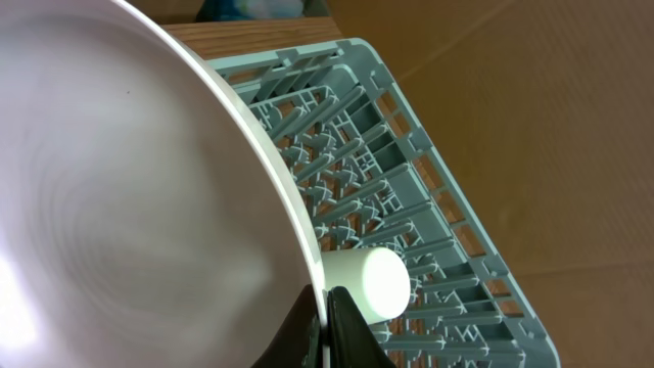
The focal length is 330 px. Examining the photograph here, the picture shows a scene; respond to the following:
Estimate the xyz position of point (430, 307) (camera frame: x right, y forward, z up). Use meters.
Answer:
(0.125, 0.386, -0.146)

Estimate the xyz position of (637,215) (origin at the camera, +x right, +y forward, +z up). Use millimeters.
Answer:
(405, 424, -43)

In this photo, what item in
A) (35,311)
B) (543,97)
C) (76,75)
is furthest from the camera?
(543,97)

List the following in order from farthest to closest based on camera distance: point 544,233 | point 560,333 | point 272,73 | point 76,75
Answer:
point 560,333
point 544,233
point 272,73
point 76,75

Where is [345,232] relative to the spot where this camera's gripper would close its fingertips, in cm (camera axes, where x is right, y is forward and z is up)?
(2.6, 28.9, -2.3)

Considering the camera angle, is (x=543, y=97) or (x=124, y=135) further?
(x=543, y=97)

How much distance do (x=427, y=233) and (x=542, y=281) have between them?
228 mm

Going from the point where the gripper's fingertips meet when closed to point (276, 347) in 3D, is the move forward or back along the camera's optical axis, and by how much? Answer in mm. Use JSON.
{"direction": "back", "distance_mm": 34}

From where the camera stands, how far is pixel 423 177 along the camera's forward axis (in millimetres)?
443

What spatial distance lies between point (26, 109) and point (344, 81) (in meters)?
0.380

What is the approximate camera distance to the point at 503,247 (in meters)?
0.547

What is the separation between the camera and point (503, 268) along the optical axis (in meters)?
0.426

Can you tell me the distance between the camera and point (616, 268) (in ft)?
1.507

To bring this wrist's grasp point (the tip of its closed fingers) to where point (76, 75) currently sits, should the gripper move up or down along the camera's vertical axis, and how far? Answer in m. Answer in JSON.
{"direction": "up", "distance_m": 0.069}

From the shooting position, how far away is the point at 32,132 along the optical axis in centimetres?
11.6

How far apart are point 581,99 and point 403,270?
34.1 centimetres

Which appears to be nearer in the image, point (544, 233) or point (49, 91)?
point (49, 91)

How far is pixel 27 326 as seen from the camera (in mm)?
131

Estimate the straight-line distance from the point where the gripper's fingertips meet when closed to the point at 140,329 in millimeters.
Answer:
91

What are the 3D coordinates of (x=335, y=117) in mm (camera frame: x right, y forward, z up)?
(17, 465, 91)

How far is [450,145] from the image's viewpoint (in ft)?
1.786

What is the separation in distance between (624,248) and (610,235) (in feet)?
0.077

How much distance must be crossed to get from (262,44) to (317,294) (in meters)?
0.442

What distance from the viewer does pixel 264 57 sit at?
306mm

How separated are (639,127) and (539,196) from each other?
0.141 metres

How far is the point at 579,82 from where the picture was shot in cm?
41.2

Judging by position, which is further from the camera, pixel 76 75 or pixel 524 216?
pixel 524 216
